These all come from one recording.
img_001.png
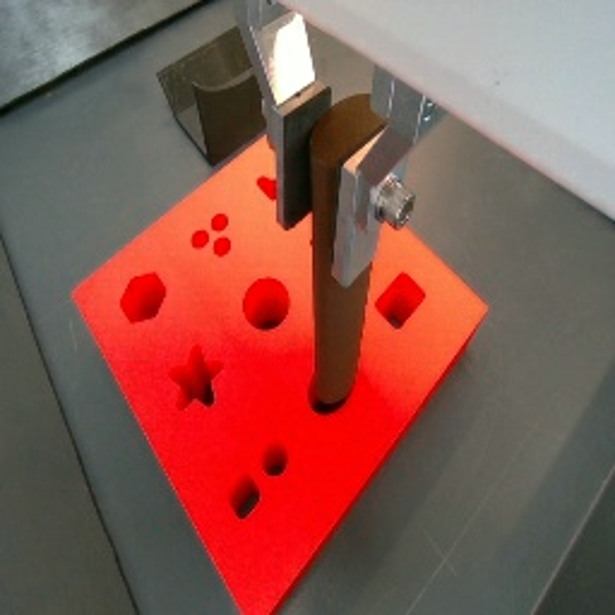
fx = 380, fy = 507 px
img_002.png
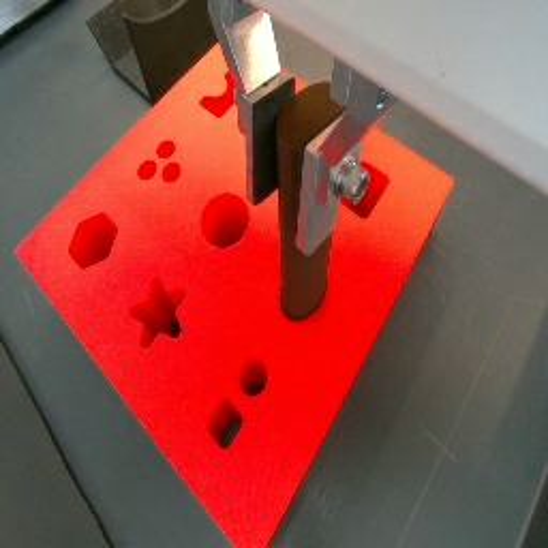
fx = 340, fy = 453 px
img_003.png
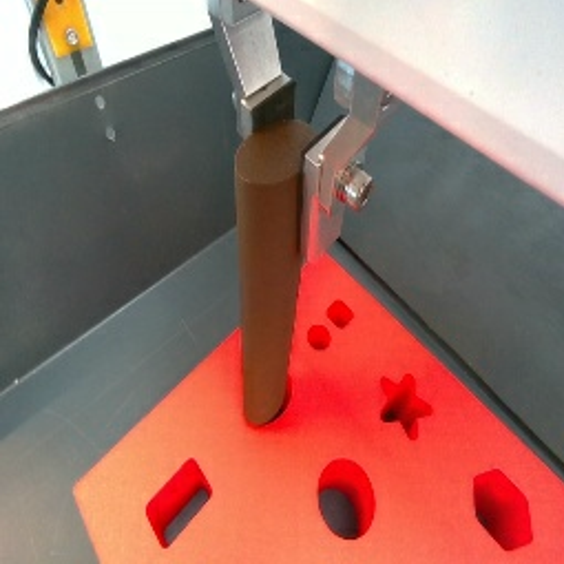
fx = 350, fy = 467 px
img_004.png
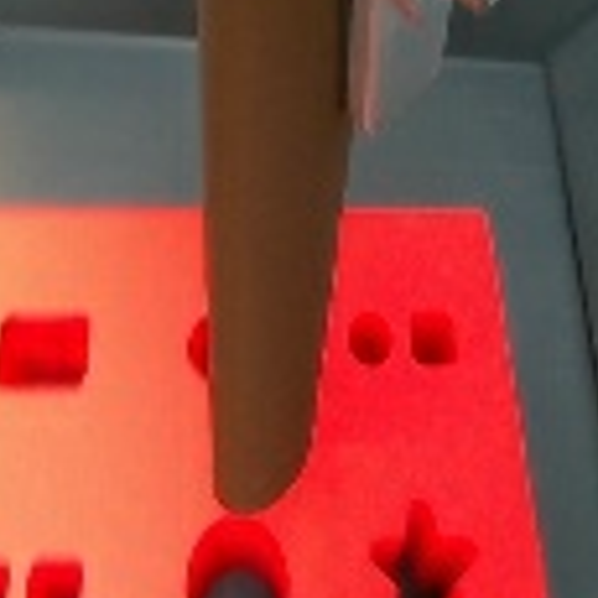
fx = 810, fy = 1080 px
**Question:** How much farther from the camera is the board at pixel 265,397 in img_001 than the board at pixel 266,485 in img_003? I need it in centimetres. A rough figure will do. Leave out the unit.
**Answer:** 4

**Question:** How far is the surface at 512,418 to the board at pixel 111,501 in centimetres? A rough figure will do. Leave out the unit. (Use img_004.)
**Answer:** 15

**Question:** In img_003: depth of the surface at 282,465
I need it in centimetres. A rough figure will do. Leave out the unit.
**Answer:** 22

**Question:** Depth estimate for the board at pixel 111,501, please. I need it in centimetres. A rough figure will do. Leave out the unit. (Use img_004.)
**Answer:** 30

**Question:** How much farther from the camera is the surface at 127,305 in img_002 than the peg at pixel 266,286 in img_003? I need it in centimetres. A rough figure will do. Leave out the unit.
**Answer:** 7

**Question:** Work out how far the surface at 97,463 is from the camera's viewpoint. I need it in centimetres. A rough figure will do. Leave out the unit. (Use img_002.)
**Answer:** 23

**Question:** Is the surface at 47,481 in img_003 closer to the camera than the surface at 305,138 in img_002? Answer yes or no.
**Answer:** no

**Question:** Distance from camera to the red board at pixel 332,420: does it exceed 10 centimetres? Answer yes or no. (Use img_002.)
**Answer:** yes

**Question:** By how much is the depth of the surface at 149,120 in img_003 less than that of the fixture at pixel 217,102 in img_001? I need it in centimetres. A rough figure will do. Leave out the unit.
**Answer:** 8

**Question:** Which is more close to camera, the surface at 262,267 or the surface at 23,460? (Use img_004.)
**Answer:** surface at 262,267

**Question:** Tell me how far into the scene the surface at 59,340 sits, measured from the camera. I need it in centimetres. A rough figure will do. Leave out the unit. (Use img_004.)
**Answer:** 33

